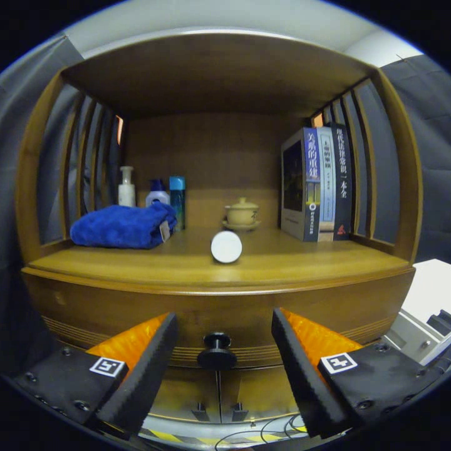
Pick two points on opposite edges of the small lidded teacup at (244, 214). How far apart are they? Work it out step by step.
Actual size: about 9.2 cm
Edge pixels: (224, 214), (257, 214)
Size in the image = 257 - 224 = 33 px
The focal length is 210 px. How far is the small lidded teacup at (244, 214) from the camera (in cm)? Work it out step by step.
Depth = focal length * actual size / size in the image = 210 * 9.2 / 33 = 58.5 cm
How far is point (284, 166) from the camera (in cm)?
56.1
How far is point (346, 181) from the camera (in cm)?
41.2
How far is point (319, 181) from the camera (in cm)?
41.7
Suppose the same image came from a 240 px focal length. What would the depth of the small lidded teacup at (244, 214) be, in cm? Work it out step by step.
Depth = focal length * actual size / size in the image = 240 * 9.2 / 33 = 66.9 cm
